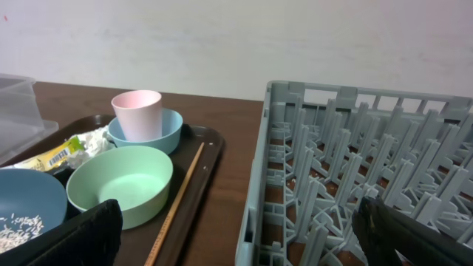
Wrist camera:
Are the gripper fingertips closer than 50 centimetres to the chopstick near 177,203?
Yes.
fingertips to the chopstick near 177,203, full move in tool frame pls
7.3 centimetres left / 13.9 centimetres down / 16.8 centimetres forward.
